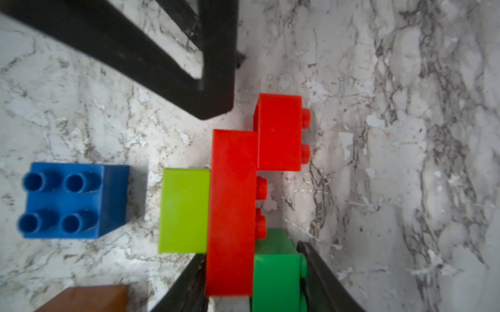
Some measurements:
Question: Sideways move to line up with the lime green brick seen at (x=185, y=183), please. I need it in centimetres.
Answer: 2.8 centimetres left

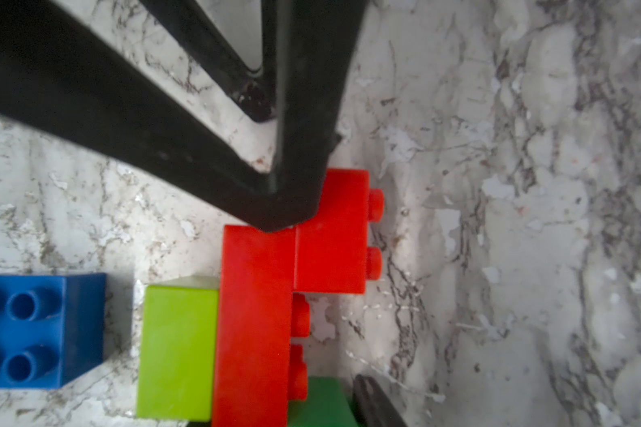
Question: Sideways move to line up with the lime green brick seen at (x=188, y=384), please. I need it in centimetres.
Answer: 2.6 centimetres left

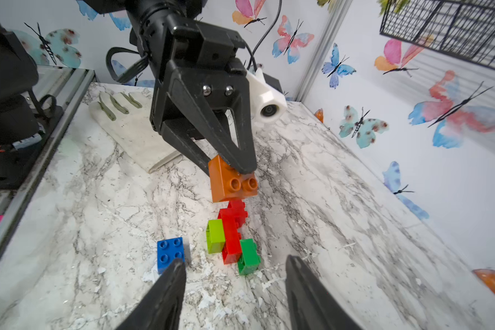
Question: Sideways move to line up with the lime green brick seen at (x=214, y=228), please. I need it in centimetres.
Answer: 2.4 centimetres left

